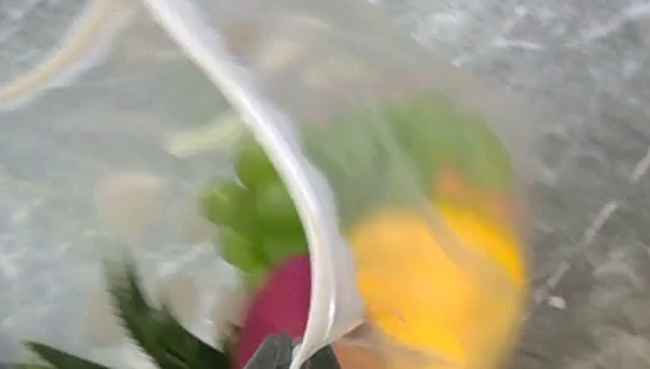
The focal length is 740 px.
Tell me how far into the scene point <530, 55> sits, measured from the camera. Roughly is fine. 43 cm or so.
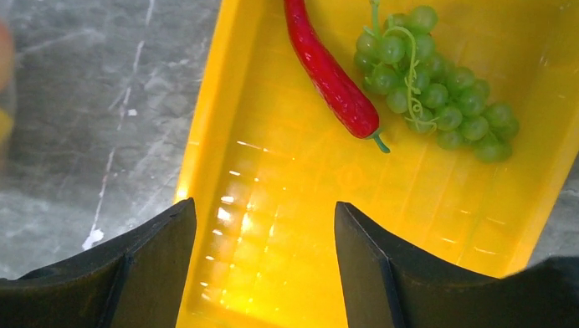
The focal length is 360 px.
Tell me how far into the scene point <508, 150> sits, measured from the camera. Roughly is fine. 28 cm or so.
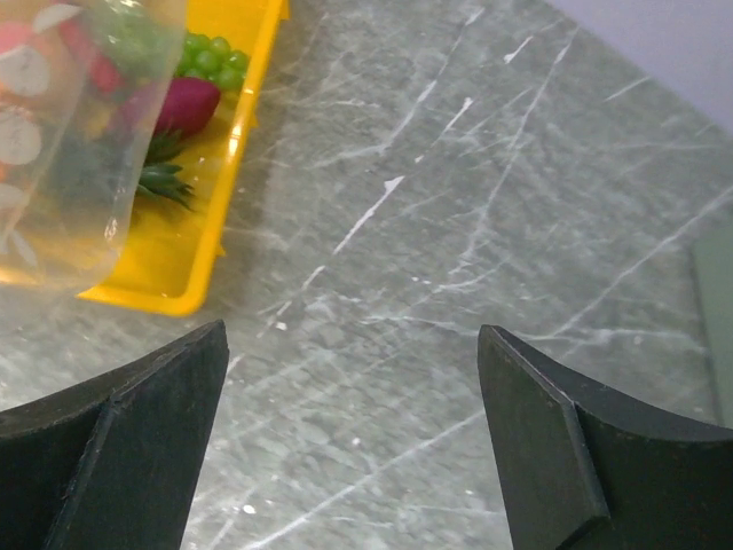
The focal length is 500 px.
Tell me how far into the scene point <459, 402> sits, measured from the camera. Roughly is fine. 41 cm or so.
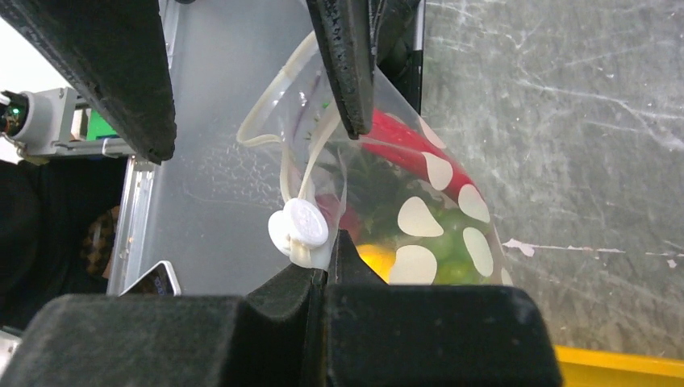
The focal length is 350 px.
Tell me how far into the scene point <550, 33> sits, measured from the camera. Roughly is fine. 42 cm or so.
